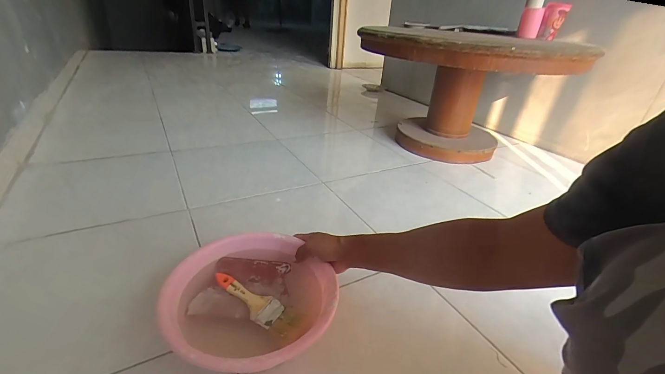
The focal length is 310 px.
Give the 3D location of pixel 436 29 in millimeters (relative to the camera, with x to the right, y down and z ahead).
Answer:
(471, -715, 1429)

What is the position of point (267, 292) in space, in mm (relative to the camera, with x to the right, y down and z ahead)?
(-113, 185, 551)

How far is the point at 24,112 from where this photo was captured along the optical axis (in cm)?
102.9

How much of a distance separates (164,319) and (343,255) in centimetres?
28.3

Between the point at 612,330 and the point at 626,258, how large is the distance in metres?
0.036

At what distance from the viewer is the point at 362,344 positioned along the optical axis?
1.759 ft

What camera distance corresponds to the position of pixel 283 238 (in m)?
0.633

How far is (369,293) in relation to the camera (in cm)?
62.7

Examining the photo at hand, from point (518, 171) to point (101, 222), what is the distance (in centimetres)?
134.0

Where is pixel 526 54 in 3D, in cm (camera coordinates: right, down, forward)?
(49.6, -34.0, 80.5)

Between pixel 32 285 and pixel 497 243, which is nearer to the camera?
pixel 497 243

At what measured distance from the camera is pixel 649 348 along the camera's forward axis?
130 mm

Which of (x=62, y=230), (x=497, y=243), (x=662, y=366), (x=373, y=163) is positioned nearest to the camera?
(x=662, y=366)

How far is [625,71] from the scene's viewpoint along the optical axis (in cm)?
106.4

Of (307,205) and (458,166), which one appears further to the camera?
(458,166)

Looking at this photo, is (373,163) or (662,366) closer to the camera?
(662,366)

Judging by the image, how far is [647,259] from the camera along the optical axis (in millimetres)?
144

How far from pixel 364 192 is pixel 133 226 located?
0.624 meters

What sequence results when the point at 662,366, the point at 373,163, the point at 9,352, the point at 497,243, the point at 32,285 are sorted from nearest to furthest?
1. the point at 662,366
2. the point at 497,243
3. the point at 9,352
4. the point at 32,285
5. the point at 373,163

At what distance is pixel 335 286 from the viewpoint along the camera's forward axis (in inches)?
21.13

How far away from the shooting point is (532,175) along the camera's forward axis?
116.7 centimetres

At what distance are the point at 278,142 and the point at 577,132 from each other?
1.204 metres

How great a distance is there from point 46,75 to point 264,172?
1.186 metres
